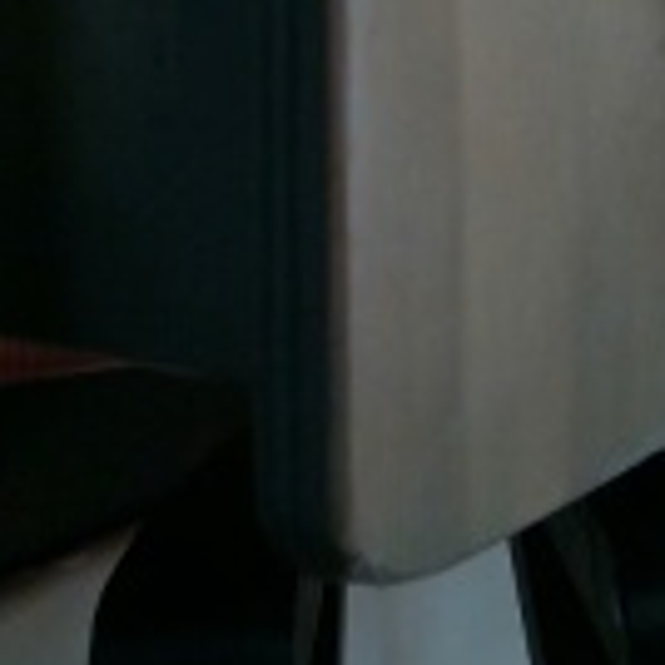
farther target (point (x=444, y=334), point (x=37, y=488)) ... point (x=37, y=488)
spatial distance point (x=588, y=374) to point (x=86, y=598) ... 11.4 cm
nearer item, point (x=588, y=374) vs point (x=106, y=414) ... point (x=588, y=374)
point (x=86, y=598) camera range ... 15.9 cm
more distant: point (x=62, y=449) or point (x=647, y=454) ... point (x=62, y=449)
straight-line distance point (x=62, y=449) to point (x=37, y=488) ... 0.7 cm
